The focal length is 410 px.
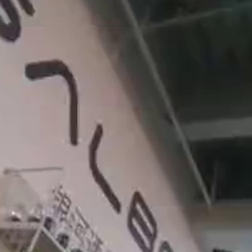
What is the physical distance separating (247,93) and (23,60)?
2.55 metres

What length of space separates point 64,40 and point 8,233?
1.54 meters

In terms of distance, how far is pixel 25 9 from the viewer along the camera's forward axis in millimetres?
2598

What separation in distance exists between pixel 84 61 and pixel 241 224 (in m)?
2.76

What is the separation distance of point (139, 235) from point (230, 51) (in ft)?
7.03

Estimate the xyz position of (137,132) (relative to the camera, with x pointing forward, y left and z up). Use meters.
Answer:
(3.863, -0.105, -0.070)

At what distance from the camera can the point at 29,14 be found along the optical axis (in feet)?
8.63

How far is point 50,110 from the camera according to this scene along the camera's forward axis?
106.53 inches

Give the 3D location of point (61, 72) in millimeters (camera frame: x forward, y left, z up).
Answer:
(2871, 445, 359)

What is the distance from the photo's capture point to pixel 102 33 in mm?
3475

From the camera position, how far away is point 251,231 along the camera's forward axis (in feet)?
15.04

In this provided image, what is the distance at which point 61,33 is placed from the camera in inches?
115.48

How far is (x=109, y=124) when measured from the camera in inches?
133.84

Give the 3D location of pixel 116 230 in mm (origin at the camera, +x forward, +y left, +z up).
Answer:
(3279, 78, -840)

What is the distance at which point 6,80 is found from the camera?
2.36m

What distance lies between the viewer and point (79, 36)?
313.7 centimetres

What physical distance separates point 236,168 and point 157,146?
152.2 cm
